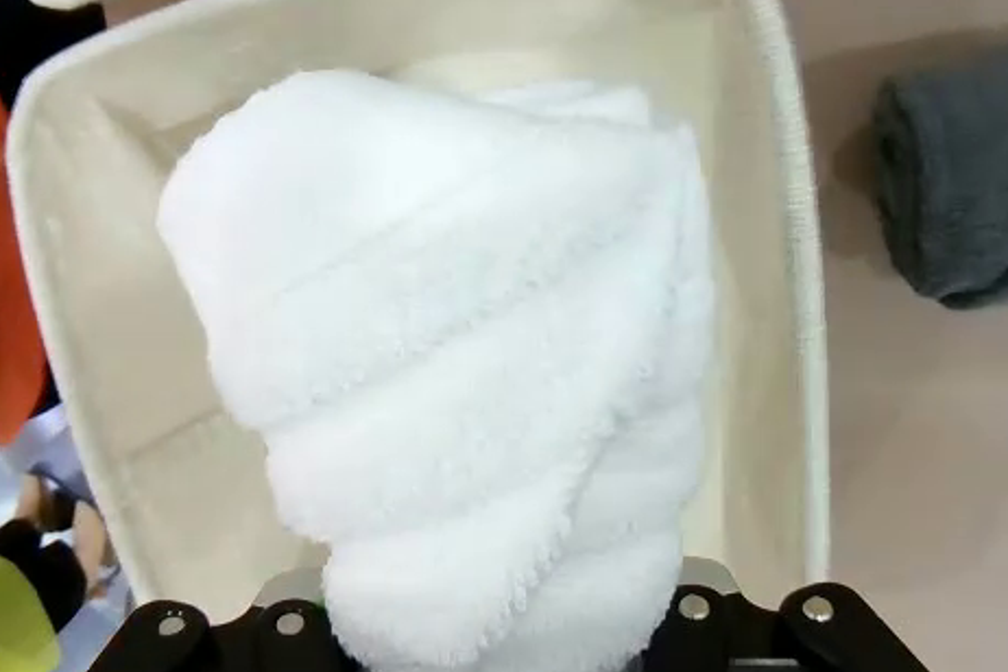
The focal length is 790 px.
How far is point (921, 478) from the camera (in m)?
0.30
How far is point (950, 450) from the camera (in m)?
0.29
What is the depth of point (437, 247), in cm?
9.2
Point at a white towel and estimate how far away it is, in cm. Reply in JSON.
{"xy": [454, 295], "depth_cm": 9.2}
